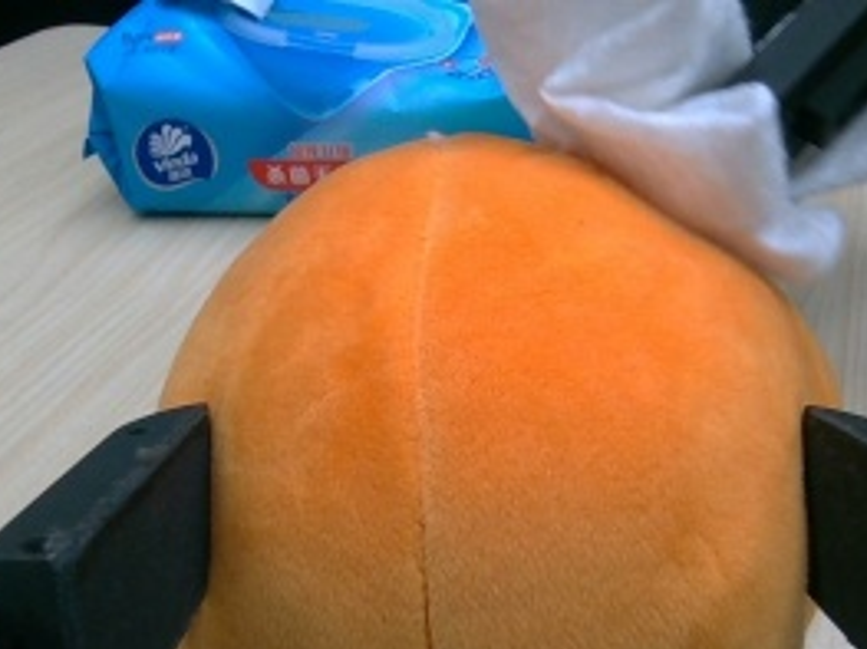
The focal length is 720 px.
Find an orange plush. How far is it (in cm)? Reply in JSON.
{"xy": [502, 377], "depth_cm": 7.9}
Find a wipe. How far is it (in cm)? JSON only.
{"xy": [614, 67], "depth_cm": 10.3}
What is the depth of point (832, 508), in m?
0.086
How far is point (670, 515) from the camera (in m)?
0.078
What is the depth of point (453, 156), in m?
0.096
